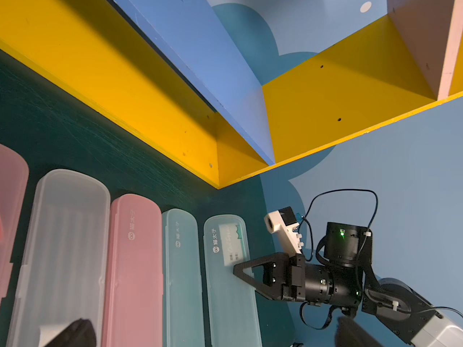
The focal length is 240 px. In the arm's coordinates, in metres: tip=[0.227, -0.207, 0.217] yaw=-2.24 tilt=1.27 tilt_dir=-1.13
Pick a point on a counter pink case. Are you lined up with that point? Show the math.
Counter pink case: pixel (131, 336)
Going straight down, the gripper lands at: (7, 336)
Gap right in the image ≈ 0.117 m
Gap up in the image ≈ 0.003 m
Image right, in the arm's axes = (cos(yaw), sin(yaw)) = (cos(-2.24), sin(-2.24)) = (-0.620, -0.784)
Image up, in the arm's axes = (-sin(yaw), cos(yaw)) = (0.784, -0.620)
Move = gap right × image right + gap up × image up = 0.117 × (-0.620, -0.784) + 0.003 × (0.784, -0.620) = (-0.070, -0.094) m
Target = tip + move = (0.227, -0.207) + (-0.070, -0.094) = (0.157, -0.301) m
Distance to move = √((-0.070)² + (-0.094)²) = 0.117 m
Lined up (within 0.02 m)? 0.117 ≥ 0.02, so no
